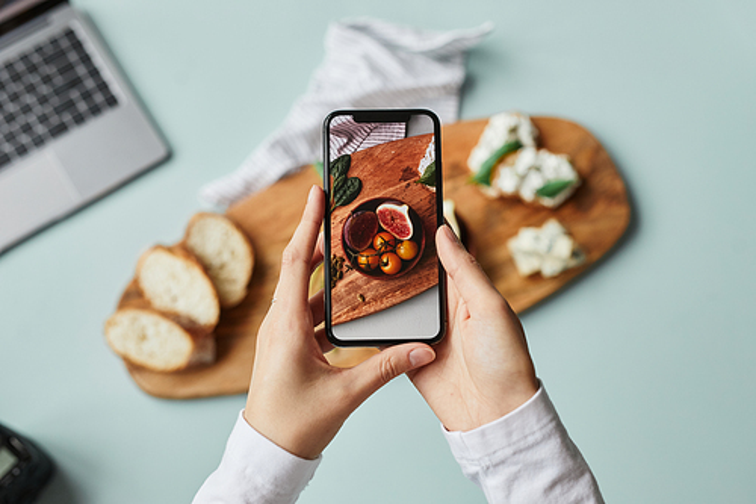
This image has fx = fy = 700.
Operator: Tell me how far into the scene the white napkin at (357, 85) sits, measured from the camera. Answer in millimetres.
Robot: Around 658 mm.
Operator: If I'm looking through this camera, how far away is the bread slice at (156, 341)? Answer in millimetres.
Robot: Around 620 mm.
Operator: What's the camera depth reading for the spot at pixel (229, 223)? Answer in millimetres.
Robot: Around 630 mm.
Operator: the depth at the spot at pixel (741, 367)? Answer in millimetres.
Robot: Around 642 mm.
